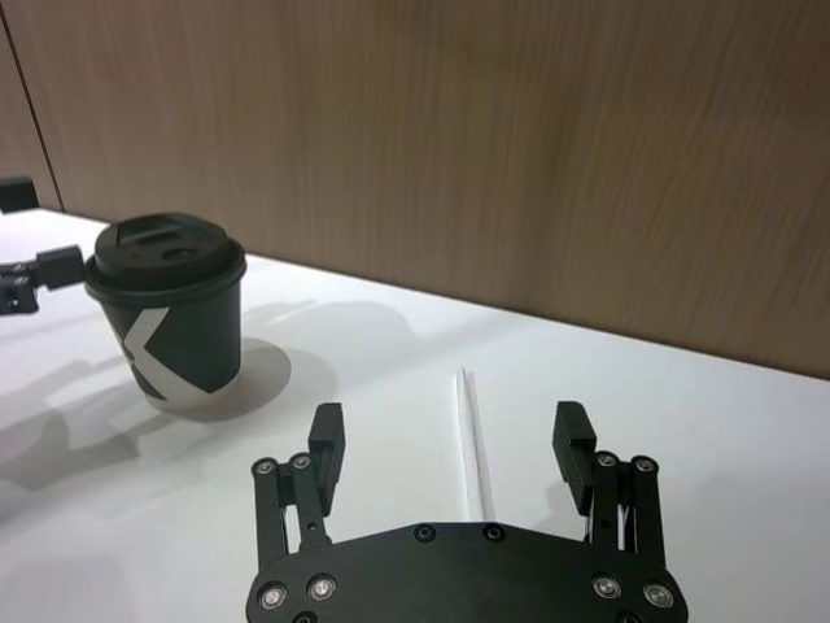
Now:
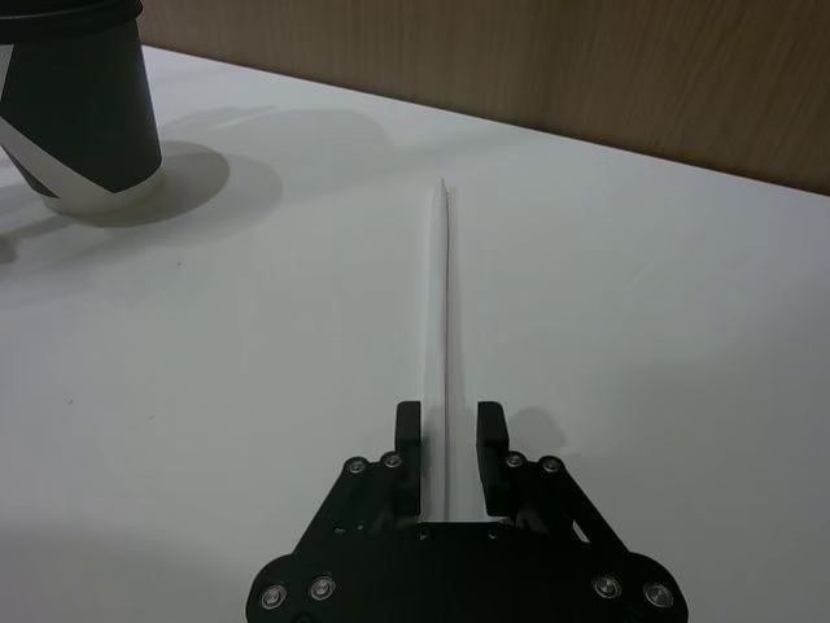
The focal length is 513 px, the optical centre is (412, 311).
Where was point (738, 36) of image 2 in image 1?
[671, 249]
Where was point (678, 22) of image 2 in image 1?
[627, 240]
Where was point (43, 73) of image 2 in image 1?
[181, 320]
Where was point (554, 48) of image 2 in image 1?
[537, 255]
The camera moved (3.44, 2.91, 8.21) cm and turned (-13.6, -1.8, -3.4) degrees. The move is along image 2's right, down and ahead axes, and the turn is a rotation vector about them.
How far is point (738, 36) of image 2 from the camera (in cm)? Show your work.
Same point in image 1: (671, 249)
Lens distortion: small
With the camera's turn undone = (671, 249) rotated by (13.6, 1.8, 3.4) degrees = (714, 135)
Shift in y = 135 - 36 = 99 px
Pixels from centre = 135 - 311 = -176 px
Depth = (focal length × move down - pixels from centre × move ahead) / shift = (513 × 2.91 - (-176) × 8.21) / 99 = (1492.83 - (-1444.96)) / 99 = 2937.79 / 99 = 29.7 cm
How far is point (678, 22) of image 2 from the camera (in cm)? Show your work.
Same point in image 1: (627, 240)
Lens distortion: small
With the camera's turn undone = (627, 240) rotated by (13.6, 1.8, 3.4) degrees = (668, 122)
Shift in y = 122 - 22 = 100 px
Pixels from centre = 122 - 311 = -189 px
Depth = (focal length × move down - pixels from centre × move ahead) / shift = (513 × 2.91 - (-189) × 8.21) / 100 = (1492.83 - (-1551.69)) / 100 = 3044.52 / 100 = 30.4 cm
